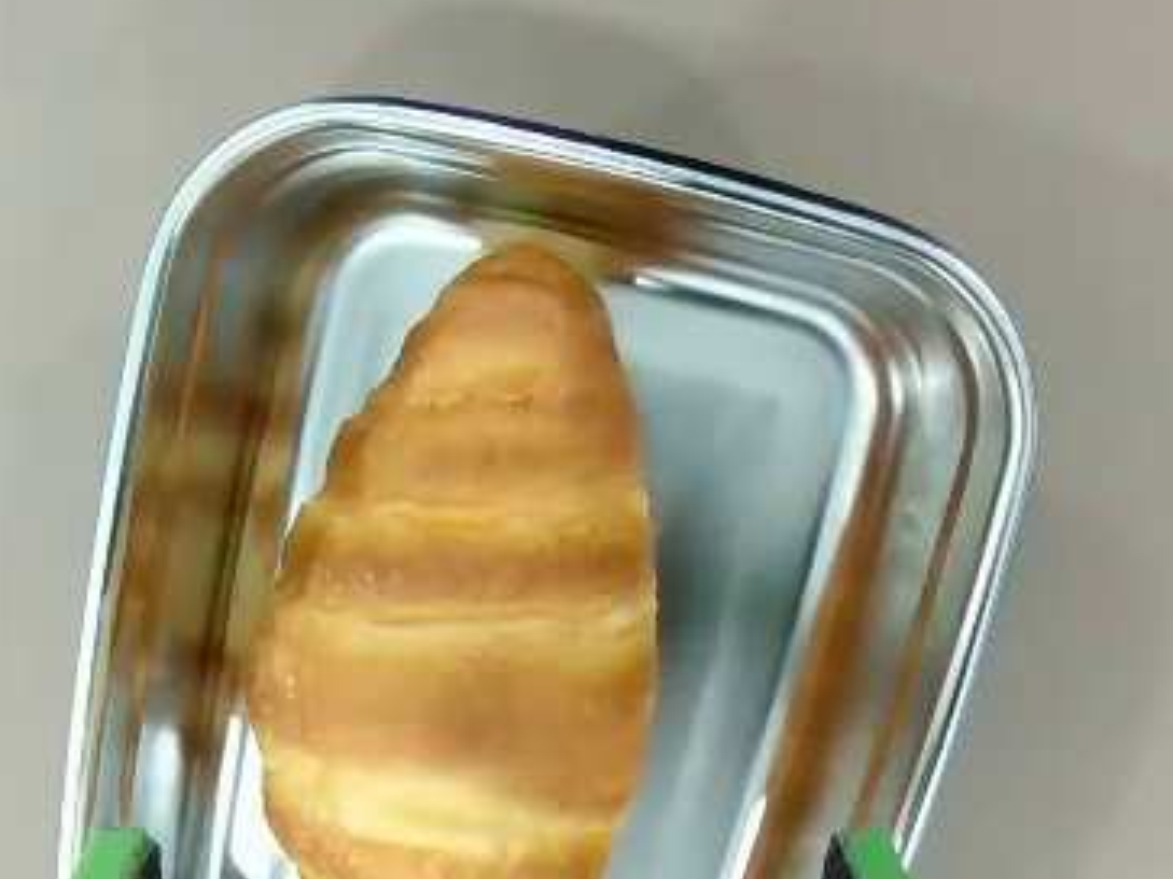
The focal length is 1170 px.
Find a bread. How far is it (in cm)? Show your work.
Location: (457, 660)
Opposite edges: (274, 576), (653, 707)
Span in pixels = √((653 - 274)² + (707 - 576)²) = 401 px
Physical span ≈ 6.5 cm
Distance from the camera = focal length × physical span / span in pixels = 1170 × 6.5 / 401 = 19.0 cm
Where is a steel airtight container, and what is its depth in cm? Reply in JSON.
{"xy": [948, 502], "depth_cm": 16.7}
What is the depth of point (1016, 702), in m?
0.21
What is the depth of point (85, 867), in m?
0.12
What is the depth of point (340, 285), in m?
0.21
